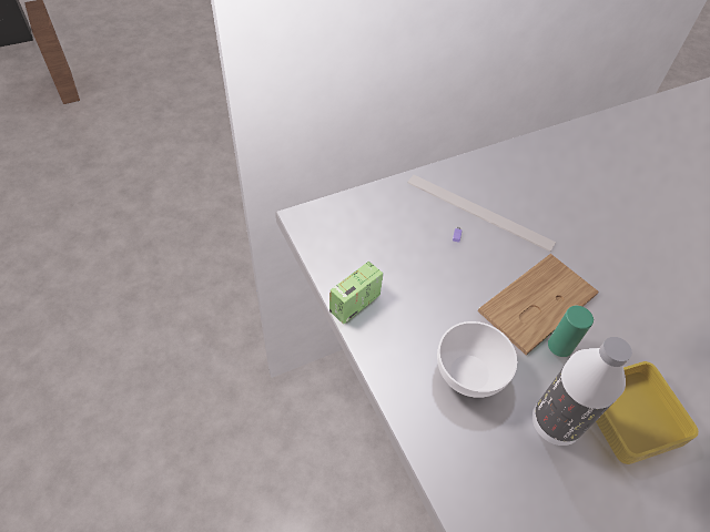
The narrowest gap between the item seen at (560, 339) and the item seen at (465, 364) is 7.7 cm.
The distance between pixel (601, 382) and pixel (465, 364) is 21.7 cm.
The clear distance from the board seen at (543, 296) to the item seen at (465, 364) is 4.2 cm.
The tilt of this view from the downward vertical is 37 deg.
